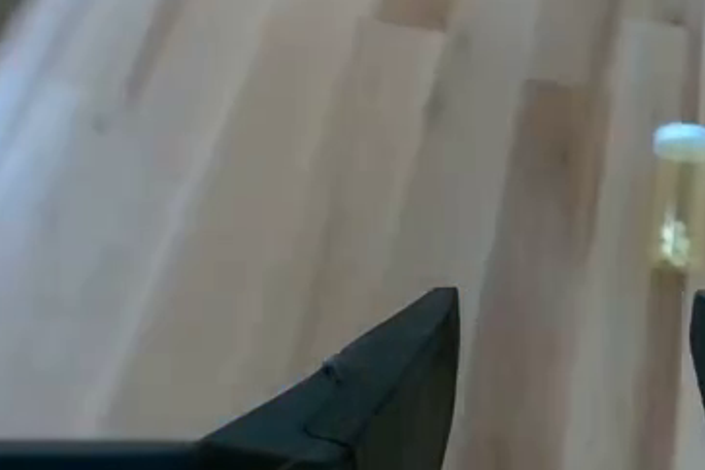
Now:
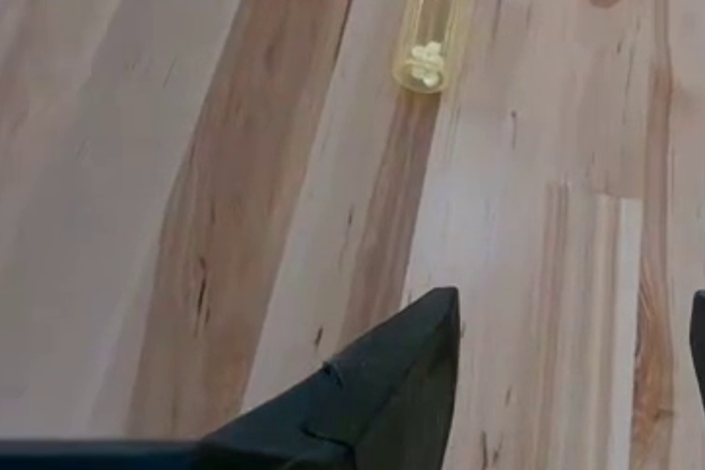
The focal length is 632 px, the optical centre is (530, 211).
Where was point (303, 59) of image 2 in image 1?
[562, 238]
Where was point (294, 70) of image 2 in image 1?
[555, 250]
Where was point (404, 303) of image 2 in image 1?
out of view
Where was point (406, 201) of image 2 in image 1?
[666, 378]
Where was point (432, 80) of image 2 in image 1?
[681, 261]
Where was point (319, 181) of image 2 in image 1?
[587, 360]
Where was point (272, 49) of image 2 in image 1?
[535, 229]
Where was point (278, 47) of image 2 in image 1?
[540, 227]
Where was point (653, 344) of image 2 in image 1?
out of view
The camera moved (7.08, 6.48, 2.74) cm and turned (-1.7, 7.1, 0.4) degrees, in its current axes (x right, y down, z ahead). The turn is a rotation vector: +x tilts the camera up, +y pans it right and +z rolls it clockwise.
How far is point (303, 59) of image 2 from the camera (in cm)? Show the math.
Match in image 1: (562, 238)
Lens distortion: small
With the camera's turn undone = (562, 238) rotated by (1.7, -7.1, -0.4) degrees = (484, 219)
Shift in x = 484 - 303 = 181 px
Pixels from centre = 484 - 530 = -46 px
Depth = (focal length × move right - pixels from centre × move ahead) / shift = (632 × 7.08 - (-46) × 2.74) / 181 = (4474.56 - (-126.04)) / 181 = 4600.6 / 181 = 25.4 cm
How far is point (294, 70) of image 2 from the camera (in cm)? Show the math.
Match in image 1: (555, 250)
Lens distortion: small
With the camera's turn undone = (555, 250) rotated by (1.7, -7.1, -0.4) degrees = (477, 231)
Shift in x = 477 - 294 = 183 px
Pixels from centre = 477 - 530 = -53 px
Depth = (focal length × move right - pixels from centre × move ahead) / shift = (632 × 7.08 - (-53) × 2.74) / 183 = (4474.56 - (-145.22)) / 183 = 4619.78 / 183 = 25.2 cm
